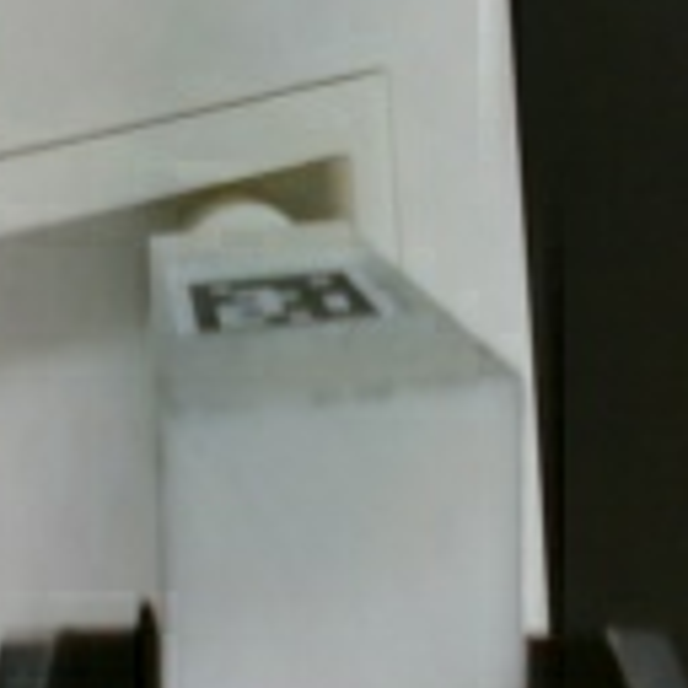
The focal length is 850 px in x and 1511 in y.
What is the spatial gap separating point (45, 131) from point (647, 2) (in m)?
0.118

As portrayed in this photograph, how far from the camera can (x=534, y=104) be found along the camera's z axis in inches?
6.70

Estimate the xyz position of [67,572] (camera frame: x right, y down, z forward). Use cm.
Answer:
(-5.1, 2.4, 15.5)

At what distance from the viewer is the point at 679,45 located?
0.176 metres

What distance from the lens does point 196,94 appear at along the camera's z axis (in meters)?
0.127

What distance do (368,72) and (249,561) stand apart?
7.4 cm

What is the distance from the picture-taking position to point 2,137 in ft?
0.400

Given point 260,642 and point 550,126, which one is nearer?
point 260,642

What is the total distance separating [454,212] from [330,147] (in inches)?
0.83

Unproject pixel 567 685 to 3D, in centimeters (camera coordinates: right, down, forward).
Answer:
(2.0, 1.8, 8.2)

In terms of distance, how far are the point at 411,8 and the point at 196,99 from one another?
0.035 m

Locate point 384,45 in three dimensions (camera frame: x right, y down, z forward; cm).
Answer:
(0.6, -2.6, 13.3)

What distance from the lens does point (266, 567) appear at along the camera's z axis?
0.069 meters

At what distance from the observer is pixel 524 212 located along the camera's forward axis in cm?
17.1

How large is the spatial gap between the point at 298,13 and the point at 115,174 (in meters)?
0.031

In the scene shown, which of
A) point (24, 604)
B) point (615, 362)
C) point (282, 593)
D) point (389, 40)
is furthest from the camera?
point (615, 362)

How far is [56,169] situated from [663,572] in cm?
13.0

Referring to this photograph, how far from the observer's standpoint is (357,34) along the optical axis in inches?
5.21

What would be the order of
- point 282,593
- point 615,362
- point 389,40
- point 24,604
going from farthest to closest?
point 615,362 > point 24,604 > point 389,40 > point 282,593

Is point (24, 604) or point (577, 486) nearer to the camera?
point (24, 604)

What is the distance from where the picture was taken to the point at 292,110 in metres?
0.131

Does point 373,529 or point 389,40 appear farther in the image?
point 389,40

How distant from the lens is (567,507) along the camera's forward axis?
0.582 ft
